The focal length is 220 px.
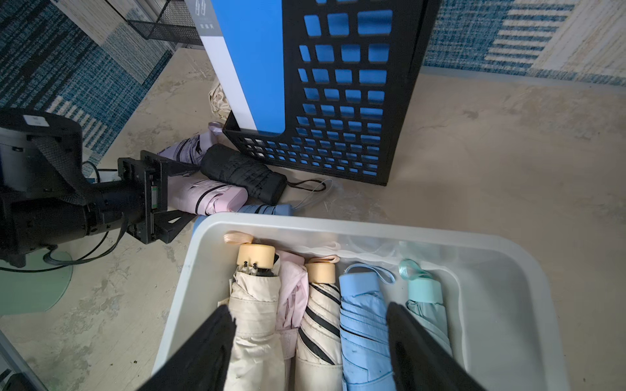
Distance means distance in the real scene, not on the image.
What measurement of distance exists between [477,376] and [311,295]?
0.586 ft

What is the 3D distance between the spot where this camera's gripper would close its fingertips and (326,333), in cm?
18.7

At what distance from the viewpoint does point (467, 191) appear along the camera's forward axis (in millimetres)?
319

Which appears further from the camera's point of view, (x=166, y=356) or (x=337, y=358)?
(x=337, y=358)

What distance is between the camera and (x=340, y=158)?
0.317m

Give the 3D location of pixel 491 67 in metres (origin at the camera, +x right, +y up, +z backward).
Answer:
(0.322, 0.208, -0.388)

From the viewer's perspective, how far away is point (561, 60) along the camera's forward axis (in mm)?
341

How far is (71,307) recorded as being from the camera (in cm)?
40.7

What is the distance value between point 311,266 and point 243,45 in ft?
0.855

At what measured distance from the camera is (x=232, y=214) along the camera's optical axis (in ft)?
0.735

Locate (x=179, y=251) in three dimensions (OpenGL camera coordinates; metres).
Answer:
(-0.233, -0.096, -0.396)

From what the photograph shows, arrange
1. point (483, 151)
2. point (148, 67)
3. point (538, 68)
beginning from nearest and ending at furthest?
point (483, 151) → point (538, 68) → point (148, 67)

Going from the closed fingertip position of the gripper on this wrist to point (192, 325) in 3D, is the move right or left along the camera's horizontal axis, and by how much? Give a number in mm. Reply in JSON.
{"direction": "left", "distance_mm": 113}

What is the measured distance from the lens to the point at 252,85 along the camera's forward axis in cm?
28.9

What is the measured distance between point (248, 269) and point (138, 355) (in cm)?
28.5

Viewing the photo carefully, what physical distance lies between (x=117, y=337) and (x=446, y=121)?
0.641 m

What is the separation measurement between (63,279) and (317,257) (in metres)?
0.505

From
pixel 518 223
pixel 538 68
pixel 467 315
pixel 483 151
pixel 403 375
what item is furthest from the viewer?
pixel 538 68

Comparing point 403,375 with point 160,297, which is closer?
point 403,375

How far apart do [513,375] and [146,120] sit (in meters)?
0.738

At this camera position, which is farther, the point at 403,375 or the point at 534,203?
the point at 534,203

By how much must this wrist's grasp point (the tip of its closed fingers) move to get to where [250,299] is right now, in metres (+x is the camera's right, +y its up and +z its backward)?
(-0.061, -0.050, -0.130)

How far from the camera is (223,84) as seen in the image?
306 millimetres

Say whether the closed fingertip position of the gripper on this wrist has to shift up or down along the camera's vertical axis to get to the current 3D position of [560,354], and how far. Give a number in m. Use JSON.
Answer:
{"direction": "down", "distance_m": 0.043}

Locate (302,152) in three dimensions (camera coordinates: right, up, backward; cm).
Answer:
(-1.1, 5.9, -33.3)

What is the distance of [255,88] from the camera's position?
0.954 ft

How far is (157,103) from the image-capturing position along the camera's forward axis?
559 mm
